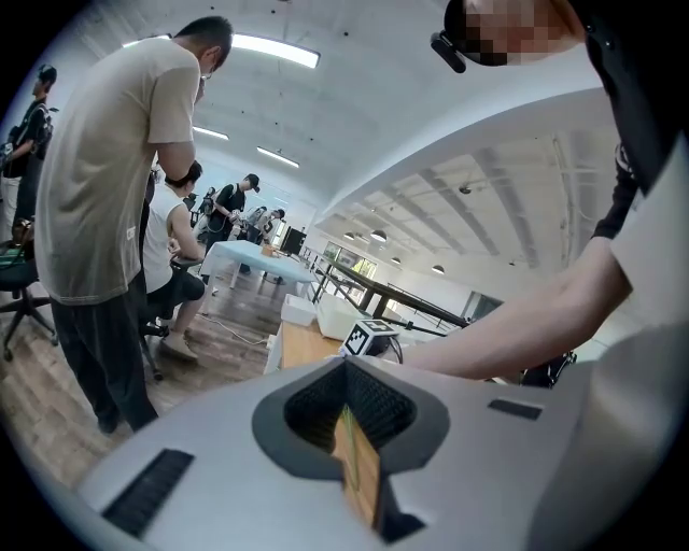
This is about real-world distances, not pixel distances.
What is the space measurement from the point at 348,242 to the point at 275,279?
3.790m

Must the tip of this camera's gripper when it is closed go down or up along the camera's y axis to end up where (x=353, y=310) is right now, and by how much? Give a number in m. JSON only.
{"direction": "down", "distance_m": 0.100}

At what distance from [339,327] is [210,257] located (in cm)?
142.7

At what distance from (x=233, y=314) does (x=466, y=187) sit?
12.152ft

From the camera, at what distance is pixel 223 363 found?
3.321 feet

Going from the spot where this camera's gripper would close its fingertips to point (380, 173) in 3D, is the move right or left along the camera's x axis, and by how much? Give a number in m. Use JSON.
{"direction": "right", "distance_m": 0.428}

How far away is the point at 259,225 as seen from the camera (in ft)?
11.008

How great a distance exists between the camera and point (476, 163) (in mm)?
1978

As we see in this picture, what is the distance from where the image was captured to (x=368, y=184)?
2.084 metres

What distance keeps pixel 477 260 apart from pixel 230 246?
24.140 feet

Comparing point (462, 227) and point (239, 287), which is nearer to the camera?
point (239, 287)

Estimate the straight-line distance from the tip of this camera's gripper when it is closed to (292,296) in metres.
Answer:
0.666

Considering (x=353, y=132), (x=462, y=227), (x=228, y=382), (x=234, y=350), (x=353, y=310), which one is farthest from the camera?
(x=462, y=227)

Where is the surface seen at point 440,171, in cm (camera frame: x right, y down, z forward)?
(216.8, -232.7, 295.4)

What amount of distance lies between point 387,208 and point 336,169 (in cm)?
221.7

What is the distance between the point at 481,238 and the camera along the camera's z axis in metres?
4.295

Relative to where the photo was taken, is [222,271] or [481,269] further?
[481,269]

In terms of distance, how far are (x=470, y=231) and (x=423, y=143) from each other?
502.0 centimetres

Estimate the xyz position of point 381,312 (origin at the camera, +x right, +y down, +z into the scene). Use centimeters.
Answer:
(30.3, 29.3, 125.9)

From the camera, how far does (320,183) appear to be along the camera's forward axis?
4.945 m

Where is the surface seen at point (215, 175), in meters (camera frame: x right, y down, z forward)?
(-3.922, -3.082, 3.789)

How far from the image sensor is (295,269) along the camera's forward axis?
69.22 inches

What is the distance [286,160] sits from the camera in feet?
11.601

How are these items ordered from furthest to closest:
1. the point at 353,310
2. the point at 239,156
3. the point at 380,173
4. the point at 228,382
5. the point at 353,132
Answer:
the point at 239,156 > the point at 353,132 > the point at 380,173 > the point at 228,382 > the point at 353,310

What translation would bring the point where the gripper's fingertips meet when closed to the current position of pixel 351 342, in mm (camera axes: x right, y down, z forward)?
(7, 75, 188)

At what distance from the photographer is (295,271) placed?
5.492 feet

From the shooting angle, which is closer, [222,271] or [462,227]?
[222,271]
